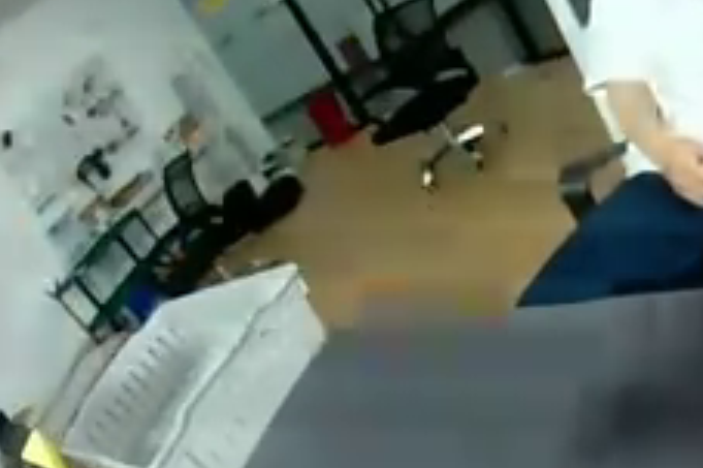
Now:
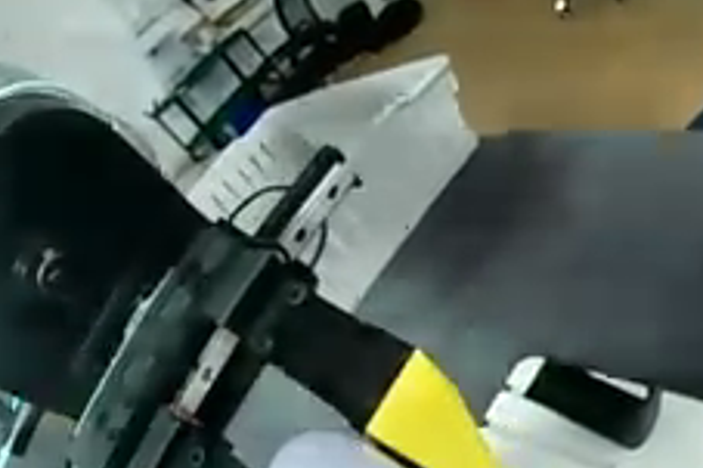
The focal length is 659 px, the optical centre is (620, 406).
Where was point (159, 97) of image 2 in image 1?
[60, 277]
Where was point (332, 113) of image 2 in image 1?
[213, 311]
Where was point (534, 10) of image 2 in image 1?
[403, 185]
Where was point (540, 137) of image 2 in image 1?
[372, 329]
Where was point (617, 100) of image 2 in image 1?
[481, 271]
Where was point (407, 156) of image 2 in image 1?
[270, 351]
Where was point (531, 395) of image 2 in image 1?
out of view
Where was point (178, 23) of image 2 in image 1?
[75, 201]
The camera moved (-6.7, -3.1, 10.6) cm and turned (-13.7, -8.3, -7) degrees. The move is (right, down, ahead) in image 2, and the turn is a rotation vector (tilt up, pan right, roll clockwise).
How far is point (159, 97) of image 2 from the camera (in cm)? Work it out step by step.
In image 1: (60, 277)
Lens distortion: too large to triangulate
Estimated depth ≈ 315.0 cm
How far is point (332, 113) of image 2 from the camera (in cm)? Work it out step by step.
In image 1: (213, 311)
Lens distortion: too large to triangulate
Estimated depth ≈ 55.5 cm
